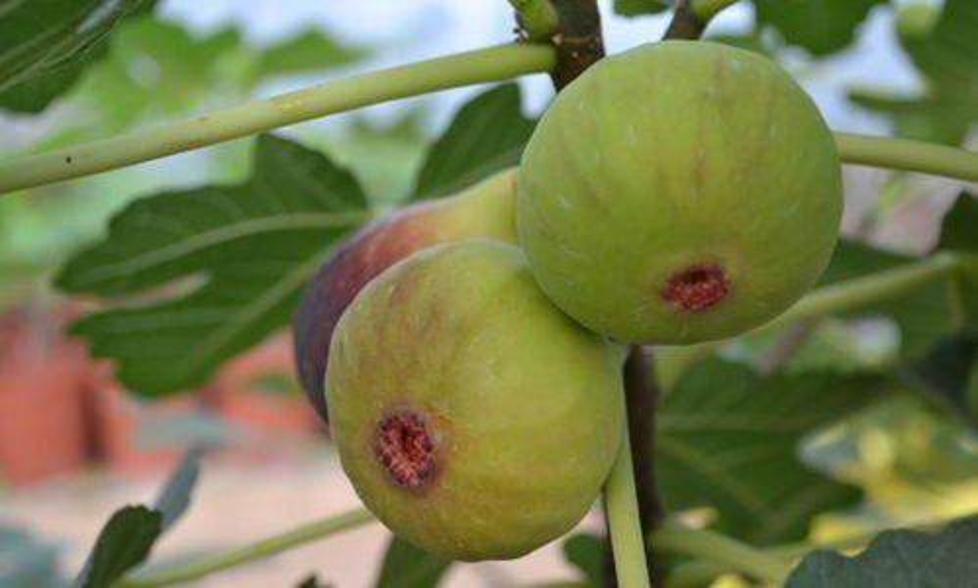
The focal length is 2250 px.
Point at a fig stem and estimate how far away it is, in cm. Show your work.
Position in the image: (828, 306)
Edges: (659, 369), (965, 255)
Size in pixels = √((965 − 659)² + (369 − 255)²) = 327 px
Actual size ≈ 6.7 cm
Distance = focal length × actual size ÷ size in pixels = 2250 × 6.7 ÷ 327 = 46.1 cm
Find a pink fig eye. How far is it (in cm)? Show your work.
Position in the image: (406, 449)
Edges: (396, 412), (416, 489)
Size in pixels = √((416 − 396)² + (489 − 412)²) = 80 px
Actual size ≈ 1.2 cm
Distance = focal length × actual size ÷ size in pixels = 2250 × 1.2 ÷ 80 = 33.8 cm
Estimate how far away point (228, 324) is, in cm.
52.9
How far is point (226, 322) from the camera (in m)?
0.529
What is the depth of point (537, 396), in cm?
33.6
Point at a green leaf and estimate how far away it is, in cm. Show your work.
Position in the image: (210, 265)
Edges: (93, 351), (347, 175)
Size in pixels = √((347 − 93)² + (351 − 175)²) = 309 px
Actual size ≈ 7.1 cm
Distance = focal length × actual size ÷ size in pixels = 2250 × 7.1 ÷ 309 = 51.7 cm
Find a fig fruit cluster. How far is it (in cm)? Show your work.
Position in the image: (565, 293)
Edges: (349, 477), (800, 89)
Size in pixels = √((800 − 349)² + (477 − 89)²) = 595 px
Actual size ≈ 8.9 cm
Distance = focal length × actual size ÷ size in pixels = 2250 × 8.9 ÷ 595 = 33.7 cm
